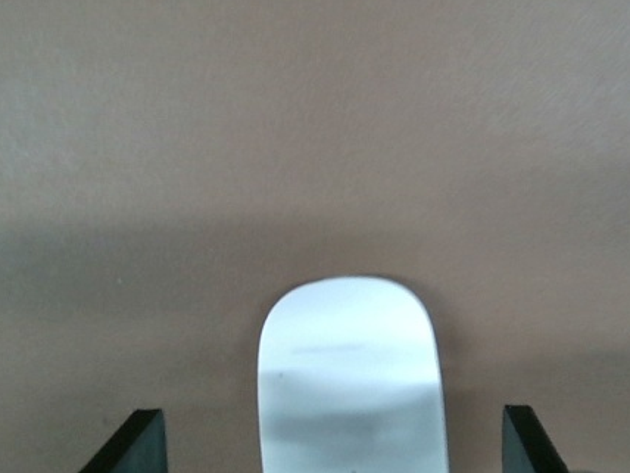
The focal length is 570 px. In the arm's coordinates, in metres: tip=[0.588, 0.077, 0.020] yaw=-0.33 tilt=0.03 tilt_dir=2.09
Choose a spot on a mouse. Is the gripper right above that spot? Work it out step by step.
Mouse: pixel (354, 403)
Going straight down, the gripper lands at: (341, 396)
Offset right in the picture ≈ 0.004 m
Offset up in the picture ≈ -0.002 m
Picture right, in the arm's axes = (cos(yaw), sin(yaw)) = (cos(-0.33), sin(-0.33)) = (0.946, -0.324)
Picture up, in the arm's axes = (-sin(yaw), cos(yaw)) = (0.324, 0.946)
Move = offset right * picture right + offset up * picture up = 0.004 * (0.946, -0.324) + (-0.002) * (0.324, 0.946) = (0.003, -0.003) m
Target = tip + move = (0.588, 0.077) + (0.003, -0.003) = (0.591, 0.074) m
Distance to move = sqrt(0.003^2 + (-0.003)^2) = 0.004 m
Lined up (within 0.02 m)? 0.004 < 0.02, so yes
